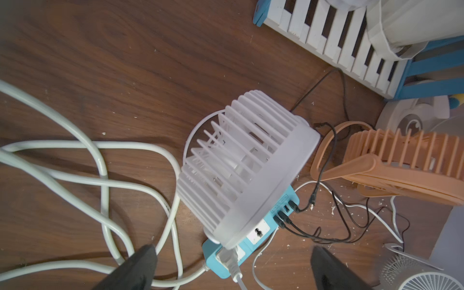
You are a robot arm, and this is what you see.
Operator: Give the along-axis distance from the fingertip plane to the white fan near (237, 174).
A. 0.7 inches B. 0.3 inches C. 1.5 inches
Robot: C
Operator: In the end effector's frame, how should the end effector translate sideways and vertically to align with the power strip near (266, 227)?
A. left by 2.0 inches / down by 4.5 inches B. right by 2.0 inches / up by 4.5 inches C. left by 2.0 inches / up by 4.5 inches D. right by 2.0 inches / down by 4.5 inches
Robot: D
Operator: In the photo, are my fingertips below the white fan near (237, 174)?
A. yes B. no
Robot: A
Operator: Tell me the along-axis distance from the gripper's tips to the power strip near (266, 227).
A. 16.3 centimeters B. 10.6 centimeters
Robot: B
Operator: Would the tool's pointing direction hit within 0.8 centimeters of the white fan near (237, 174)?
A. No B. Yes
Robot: A
